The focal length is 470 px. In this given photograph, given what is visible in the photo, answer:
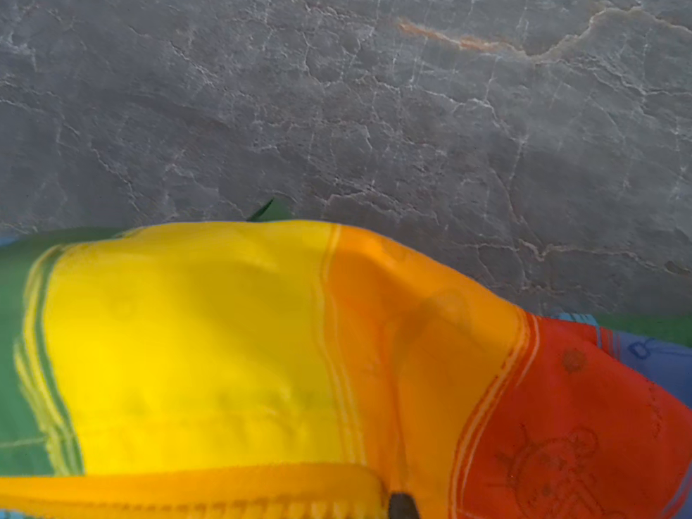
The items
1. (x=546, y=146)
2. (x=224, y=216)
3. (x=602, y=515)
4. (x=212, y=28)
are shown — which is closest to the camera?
(x=602, y=515)

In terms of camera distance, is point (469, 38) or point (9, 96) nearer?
point (469, 38)

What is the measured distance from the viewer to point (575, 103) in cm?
22.6

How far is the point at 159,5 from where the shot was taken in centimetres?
27.9

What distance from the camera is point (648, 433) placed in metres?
0.123

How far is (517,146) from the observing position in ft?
0.746

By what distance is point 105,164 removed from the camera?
268mm

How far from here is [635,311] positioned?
206 mm

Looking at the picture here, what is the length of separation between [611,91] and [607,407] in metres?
0.162

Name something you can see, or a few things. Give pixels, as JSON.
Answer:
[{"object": "orange zipper tape", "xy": [163, 498]}]

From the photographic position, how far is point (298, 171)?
246mm

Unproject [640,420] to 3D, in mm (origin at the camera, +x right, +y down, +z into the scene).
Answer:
(81, 41, 124)

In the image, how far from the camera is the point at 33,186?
274 millimetres

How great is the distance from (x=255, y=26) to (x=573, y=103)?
0.569 ft

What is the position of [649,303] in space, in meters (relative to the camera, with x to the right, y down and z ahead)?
(0.137, 0.018, 0.205)

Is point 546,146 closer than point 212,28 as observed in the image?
Yes

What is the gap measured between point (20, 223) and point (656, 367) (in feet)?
1.012

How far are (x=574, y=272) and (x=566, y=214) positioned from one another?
1.04 inches
